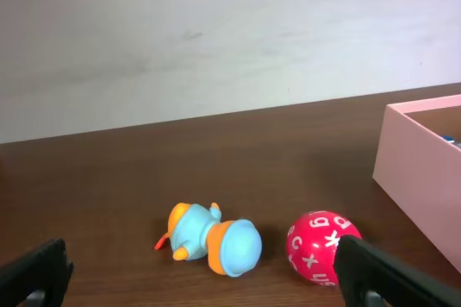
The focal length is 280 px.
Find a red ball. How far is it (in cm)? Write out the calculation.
Pixel: (316, 232)
Edge pixels: (303, 276), (334, 213)
Apparent size = √((334 − 303)² + (276 − 213)²) = 70 px
Actual size ≈ 6.1 cm
Depth = focal length × actual size / apparent size = 280 × 6.1 / 70 = 24.4 cm
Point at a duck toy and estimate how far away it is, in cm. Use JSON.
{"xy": [227, 241], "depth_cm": 25.5}
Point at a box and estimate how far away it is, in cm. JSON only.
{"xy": [426, 172], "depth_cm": 26.0}
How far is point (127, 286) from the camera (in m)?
0.28
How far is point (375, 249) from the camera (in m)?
0.08
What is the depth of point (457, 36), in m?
0.54
